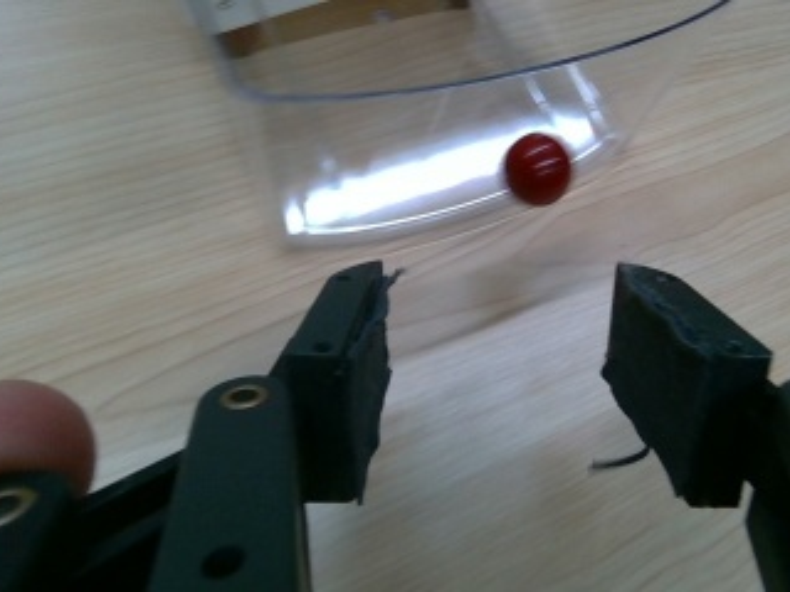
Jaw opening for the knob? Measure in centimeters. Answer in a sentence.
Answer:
From the image, the width of the knob is estimated at 1.7cm.
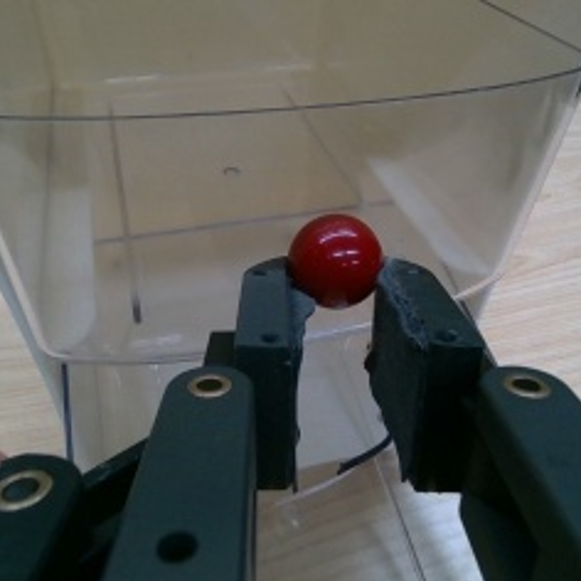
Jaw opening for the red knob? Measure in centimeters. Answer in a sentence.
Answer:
From the image, the width of the red knob is estimated at 1.9cm.
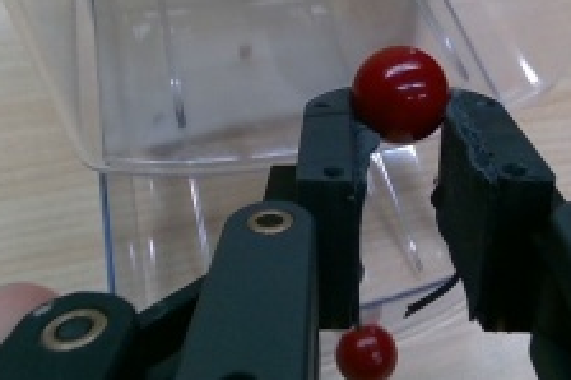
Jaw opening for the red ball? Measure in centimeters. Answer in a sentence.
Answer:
From the image, the width of the red ball is estimated at 1.9cm.
